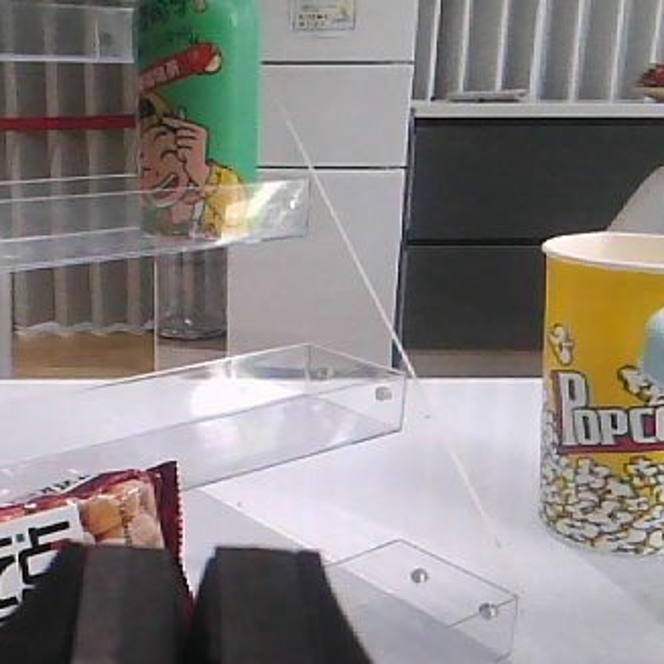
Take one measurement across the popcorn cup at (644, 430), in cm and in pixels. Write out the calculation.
Physical span ~ 19.6 cm
Endpoints: (636, 554), (658, 236)
Apparent span = sqrt((658 - 636)**2 + (554 - 236)**2) = 319 px
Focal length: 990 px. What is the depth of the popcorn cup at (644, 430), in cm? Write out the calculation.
Distance from the camera = focal length * physical span / apparent span = 990 * 19.6 / 319 = 60.8 cm
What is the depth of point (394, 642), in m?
0.512
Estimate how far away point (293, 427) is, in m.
0.481
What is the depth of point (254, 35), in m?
0.509
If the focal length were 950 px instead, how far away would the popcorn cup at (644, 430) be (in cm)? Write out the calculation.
Distance from the camera = focal length * physical span / apparent span = 950 * 19.6 / 319 = 58.4 cm
